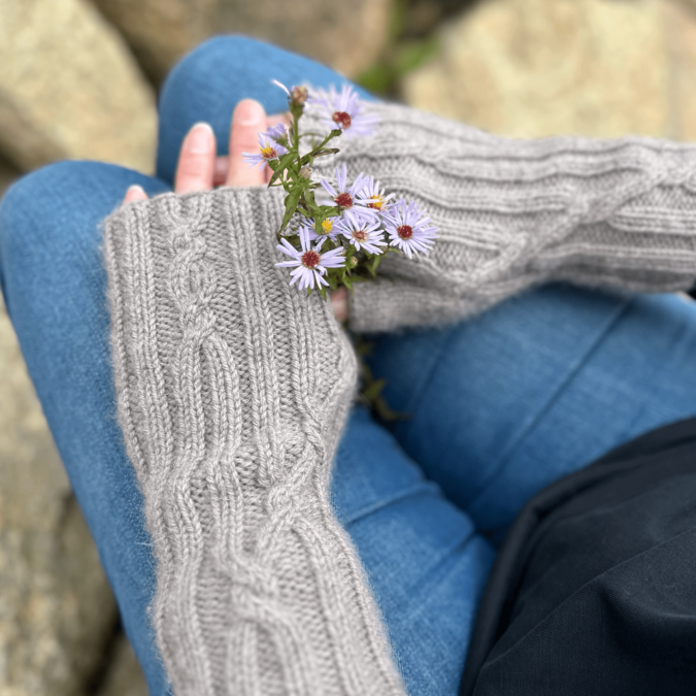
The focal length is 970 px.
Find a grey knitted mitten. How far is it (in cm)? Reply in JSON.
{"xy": [240, 477], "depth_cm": 38.7}
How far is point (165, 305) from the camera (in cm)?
41.7
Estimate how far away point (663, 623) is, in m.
0.36
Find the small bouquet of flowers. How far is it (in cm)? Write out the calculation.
Pixel: (338, 207)
Edges: (295, 86), (363, 279)
Size in pixels = √((363 − 295)² + (279 − 86)²) = 205 px
Real size ≈ 8.2 cm
Depth = focal length × real size ÷ size in pixels = 970 × 8.2 ÷ 205 = 38.8 cm
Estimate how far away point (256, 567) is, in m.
0.36
